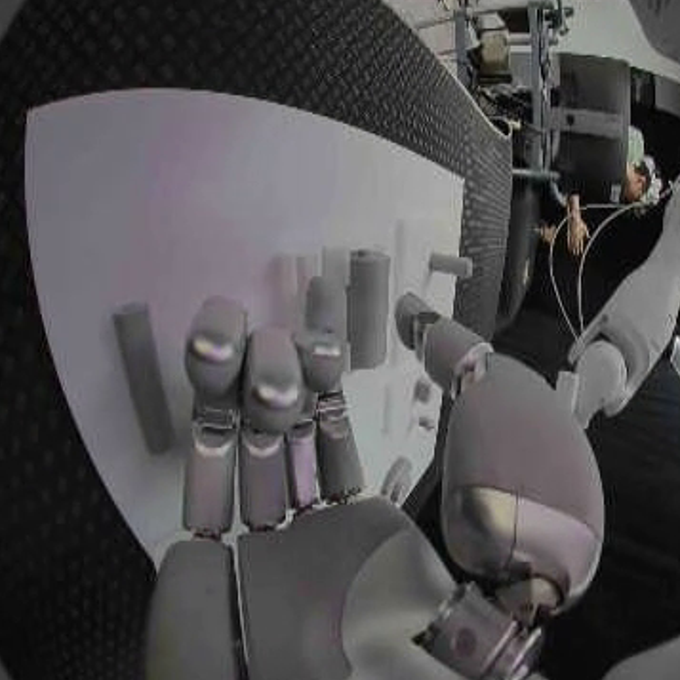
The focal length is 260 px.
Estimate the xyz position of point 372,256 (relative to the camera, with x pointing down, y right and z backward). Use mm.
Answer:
(-41, 20, -152)

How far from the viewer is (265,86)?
0.106 m

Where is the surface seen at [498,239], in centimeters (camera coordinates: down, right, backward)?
(-18.4, 34.7, -48.0)

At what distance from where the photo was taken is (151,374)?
100 mm

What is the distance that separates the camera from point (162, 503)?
110 millimetres

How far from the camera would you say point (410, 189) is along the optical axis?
0.207 metres

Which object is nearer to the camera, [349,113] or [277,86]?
[277,86]

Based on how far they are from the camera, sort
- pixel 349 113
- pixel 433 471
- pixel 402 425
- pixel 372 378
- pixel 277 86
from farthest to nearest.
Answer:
pixel 433 471, pixel 402 425, pixel 372 378, pixel 349 113, pixel 277 86

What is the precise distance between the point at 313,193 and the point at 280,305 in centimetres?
5.6

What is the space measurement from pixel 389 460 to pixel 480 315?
335mm

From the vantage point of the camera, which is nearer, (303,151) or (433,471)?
(303,151)

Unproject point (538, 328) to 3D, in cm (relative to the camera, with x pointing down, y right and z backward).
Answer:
(-9.8, 182.6, -190.8)

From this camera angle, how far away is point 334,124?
0.140m

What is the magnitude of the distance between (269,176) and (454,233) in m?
0.251

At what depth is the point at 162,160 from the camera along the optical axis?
85mm

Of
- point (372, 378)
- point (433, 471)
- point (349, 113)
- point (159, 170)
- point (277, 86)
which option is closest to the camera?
point (159, 170)

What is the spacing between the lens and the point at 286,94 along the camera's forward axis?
115 mm

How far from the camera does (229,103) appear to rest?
3.81 inches

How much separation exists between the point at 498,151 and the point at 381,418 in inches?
18.54

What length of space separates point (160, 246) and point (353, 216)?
119 millimetres

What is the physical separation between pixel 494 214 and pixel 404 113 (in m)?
0.354

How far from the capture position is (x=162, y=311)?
99mm
